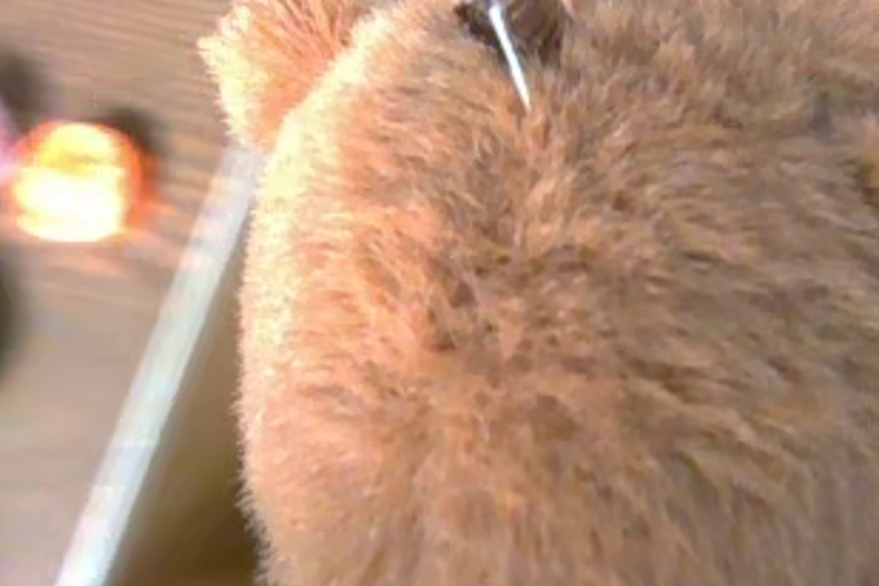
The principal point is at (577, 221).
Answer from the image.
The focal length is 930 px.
- What is the position of the orange spoked round toy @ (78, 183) in centimeters, measured from the camera along the axes x right, y down, z forward?
= (-21.7, -1.6, 39.8)
